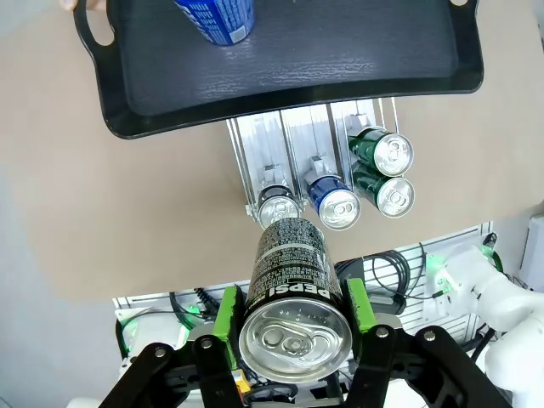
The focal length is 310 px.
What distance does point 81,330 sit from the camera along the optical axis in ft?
5.44

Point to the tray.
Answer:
(297, 60)

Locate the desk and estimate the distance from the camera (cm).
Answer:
(111, 212), 49.8 cm

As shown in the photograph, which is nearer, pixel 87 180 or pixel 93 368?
pixel 87 180

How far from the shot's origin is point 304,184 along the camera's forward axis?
0.48 m

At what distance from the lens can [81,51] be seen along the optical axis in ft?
1.33

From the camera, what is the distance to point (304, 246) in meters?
0.16

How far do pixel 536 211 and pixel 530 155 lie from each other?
1671 mm

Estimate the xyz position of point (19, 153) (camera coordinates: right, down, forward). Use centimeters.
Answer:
(-49.4, -10.6, 45.4)

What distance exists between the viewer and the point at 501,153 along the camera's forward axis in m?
0.49

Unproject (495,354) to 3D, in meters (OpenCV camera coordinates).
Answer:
(0.412, 0.269, 0.409)

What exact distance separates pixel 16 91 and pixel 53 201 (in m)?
0.24

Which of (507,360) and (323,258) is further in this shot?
(507,360)

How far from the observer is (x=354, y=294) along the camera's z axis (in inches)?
4.84

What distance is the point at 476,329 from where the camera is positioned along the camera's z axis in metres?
0.81

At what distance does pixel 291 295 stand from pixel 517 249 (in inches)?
87.23

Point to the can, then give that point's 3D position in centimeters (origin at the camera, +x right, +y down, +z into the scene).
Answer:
(292, 297), at (0.8, 3.5, 11.6)

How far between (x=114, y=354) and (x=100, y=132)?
1.86m

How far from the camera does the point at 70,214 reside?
0.50m

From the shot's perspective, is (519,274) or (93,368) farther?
(93,368)
